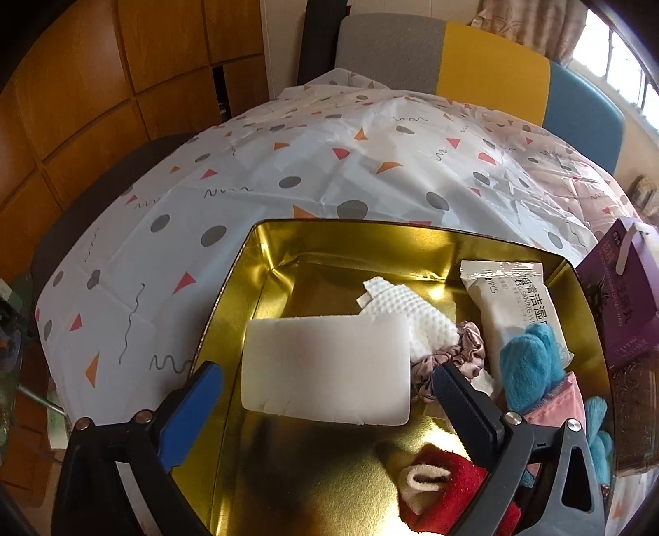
- point <365, 256> depth (from camera) (cm): 20
- white waffle cloth position in the image: <396, 305>
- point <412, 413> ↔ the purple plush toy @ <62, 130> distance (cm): No purple plush toy in this image.
- depth to the white sponge block (cm): 12
- camera depth of point <225, 399> (cm): 14
- red cloth position in the image: <448, 489>
